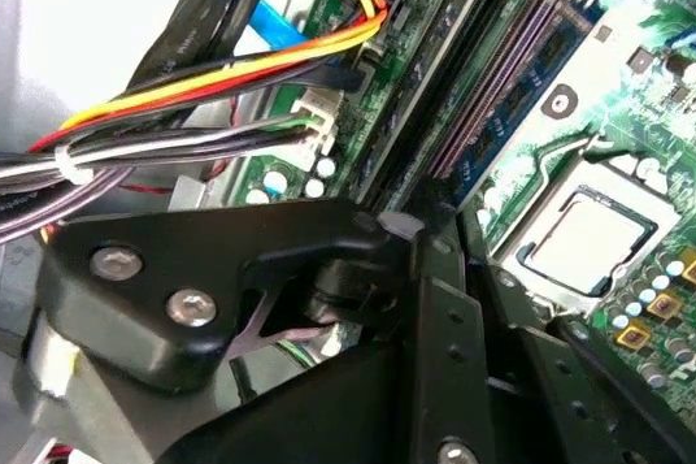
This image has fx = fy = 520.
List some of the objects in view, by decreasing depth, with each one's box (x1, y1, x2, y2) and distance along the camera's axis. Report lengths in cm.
- white power connector: [291, 88, 343, 156], 14.5 cm
- blue RAM stick: [453, 1, 603, 205], 14.4 cm
- blue cable: [249, 0, 306, 49], 11.7 cm
- white cable tie: [53, 146, 95, 186], 11.4 cm

